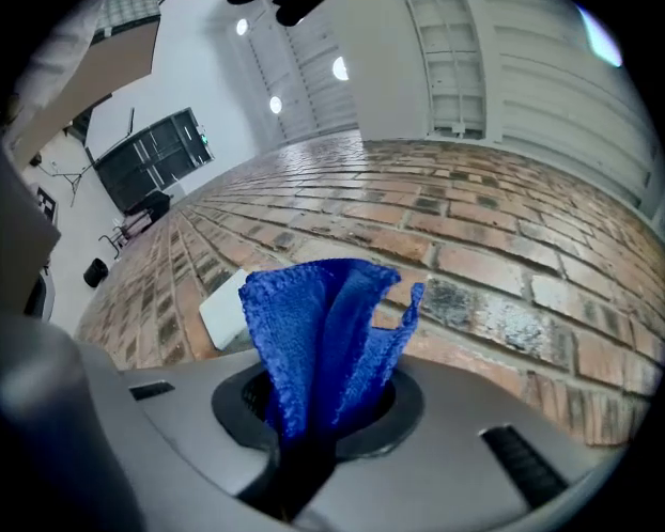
depth at the cloth at (324,334) - 2.8 inches
nearer to lens (pixel (340,359) / pixel (335,206)) - pixel (340,359)
measured depth of pixel (242,194) - 24.5 inches
farther from viewpoint pixel (205,388) vs pixel (407,172) - pixel (407,172)
depth to pixel (215,141) - 117.5 inches
camera range to pixel (303,347) - 2.6 inches
pixel (303,347) → the cloth at (324,334) length - 0.4 inches
